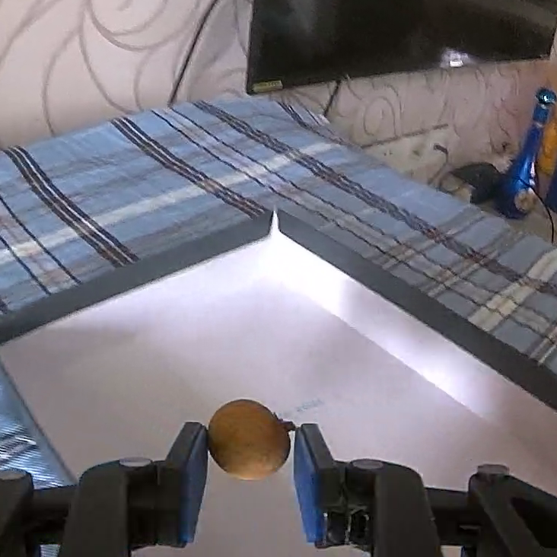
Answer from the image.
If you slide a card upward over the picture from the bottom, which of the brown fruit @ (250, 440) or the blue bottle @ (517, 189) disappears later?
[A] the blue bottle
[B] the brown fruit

A

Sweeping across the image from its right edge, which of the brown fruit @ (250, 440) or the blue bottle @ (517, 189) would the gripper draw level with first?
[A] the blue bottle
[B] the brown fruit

A

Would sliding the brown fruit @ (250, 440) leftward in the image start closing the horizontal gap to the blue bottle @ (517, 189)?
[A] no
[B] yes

A

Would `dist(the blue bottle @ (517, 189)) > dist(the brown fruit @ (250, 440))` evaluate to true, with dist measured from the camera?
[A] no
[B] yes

B

